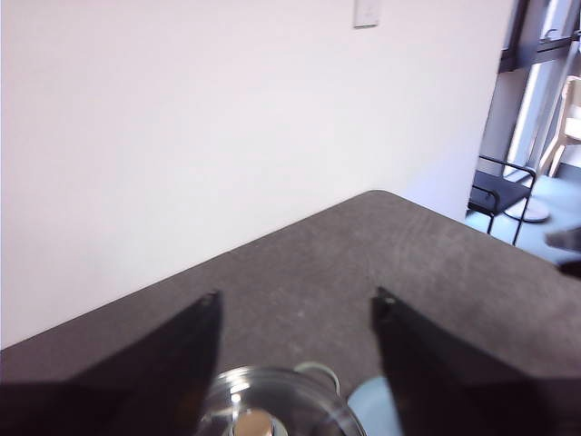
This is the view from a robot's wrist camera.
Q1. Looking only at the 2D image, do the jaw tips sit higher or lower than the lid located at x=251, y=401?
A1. higher

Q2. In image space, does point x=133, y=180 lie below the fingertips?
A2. no

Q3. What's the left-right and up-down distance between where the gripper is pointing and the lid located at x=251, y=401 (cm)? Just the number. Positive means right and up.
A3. [-5.7, -31.8]

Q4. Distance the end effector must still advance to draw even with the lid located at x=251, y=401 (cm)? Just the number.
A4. 28.3

